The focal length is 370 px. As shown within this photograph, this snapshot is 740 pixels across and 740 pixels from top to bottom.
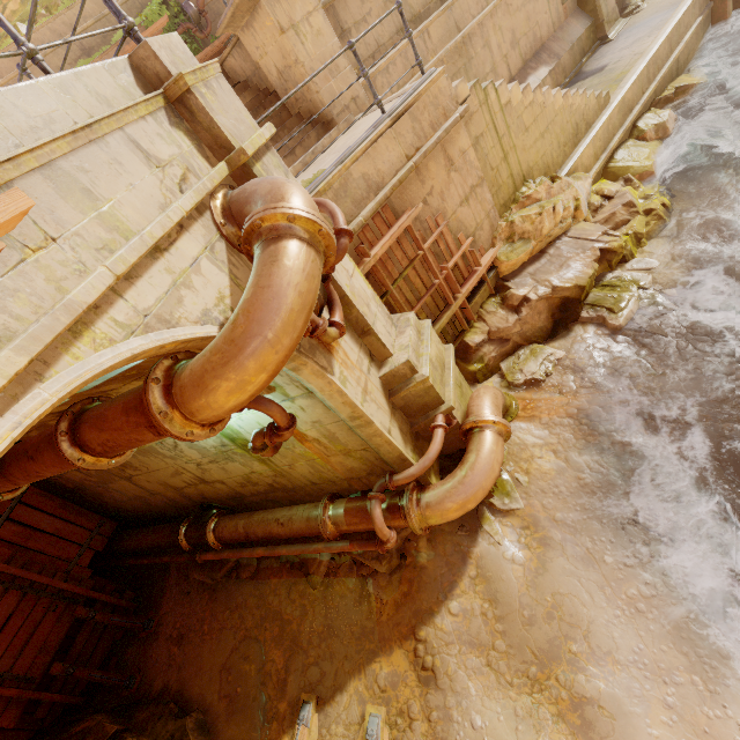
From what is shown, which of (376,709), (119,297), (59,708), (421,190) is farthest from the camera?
(59,708)

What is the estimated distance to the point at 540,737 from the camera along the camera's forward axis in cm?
385

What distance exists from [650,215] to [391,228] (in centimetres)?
624

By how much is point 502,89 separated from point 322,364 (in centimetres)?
665

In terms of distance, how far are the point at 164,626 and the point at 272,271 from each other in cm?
853

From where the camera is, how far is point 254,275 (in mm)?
2621

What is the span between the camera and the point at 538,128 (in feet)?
25.6

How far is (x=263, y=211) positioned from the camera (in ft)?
8.78

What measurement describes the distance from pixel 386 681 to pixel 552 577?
8.56 ft

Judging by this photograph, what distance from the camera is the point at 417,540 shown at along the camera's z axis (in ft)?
18.6

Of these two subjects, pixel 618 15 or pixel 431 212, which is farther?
pixel 618 15

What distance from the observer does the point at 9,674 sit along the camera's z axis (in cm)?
694

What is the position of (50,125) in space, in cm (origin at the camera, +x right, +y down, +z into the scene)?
(-208, -159, 241)

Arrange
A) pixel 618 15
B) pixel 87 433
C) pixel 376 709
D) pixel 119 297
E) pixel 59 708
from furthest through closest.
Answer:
pixel 618 15 > pixel 59 708 > pixel 376 709 > pixel 87 433 > pixel 119 297

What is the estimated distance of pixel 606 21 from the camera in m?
12.1

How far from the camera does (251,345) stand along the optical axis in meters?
2.52

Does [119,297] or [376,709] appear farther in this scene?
[376,709]

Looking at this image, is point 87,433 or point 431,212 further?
point 431,212

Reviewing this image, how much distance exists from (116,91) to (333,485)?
5.41 meters

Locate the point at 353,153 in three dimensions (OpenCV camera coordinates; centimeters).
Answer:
(-24, -307, 524)

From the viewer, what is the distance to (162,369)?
9.21ft

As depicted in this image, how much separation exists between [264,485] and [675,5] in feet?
58.1

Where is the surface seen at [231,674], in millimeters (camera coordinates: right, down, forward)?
(-2325, 5127, 6227)
